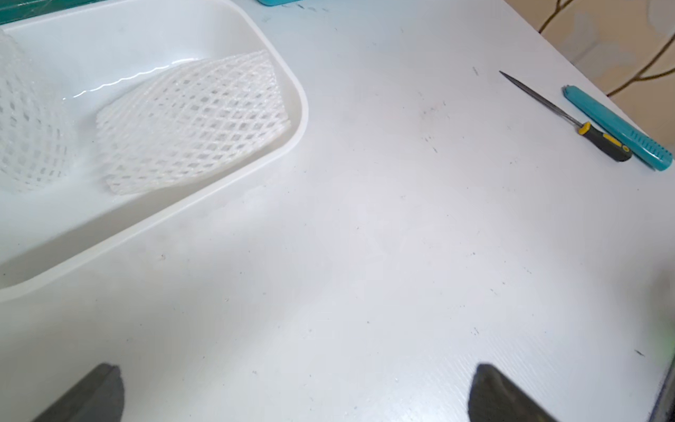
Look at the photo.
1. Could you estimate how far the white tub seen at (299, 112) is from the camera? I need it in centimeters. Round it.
25 centimeters
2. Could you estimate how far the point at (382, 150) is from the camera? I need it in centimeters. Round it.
35 centimeters
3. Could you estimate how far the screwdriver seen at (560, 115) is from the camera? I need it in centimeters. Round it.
46 centimeters
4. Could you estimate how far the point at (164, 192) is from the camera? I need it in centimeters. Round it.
26 centimeters
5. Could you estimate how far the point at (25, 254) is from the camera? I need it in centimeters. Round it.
21 centimeters
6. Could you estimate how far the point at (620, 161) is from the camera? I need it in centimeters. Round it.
46 centimeters
